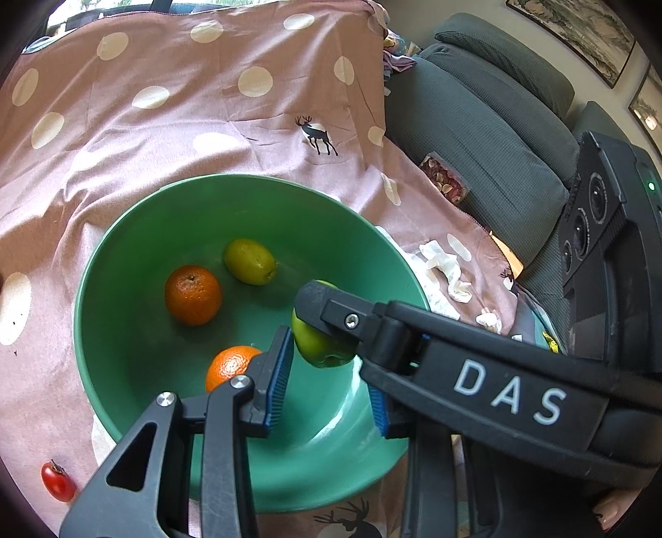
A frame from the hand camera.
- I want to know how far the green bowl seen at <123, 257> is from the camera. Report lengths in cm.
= 11.0
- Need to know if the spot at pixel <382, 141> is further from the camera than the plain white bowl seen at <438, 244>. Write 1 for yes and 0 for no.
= plain white bowl not visible
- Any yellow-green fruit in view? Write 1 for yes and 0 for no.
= 1
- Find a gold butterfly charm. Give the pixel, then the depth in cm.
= not in the image
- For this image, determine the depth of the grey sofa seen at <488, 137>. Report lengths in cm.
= 49.9
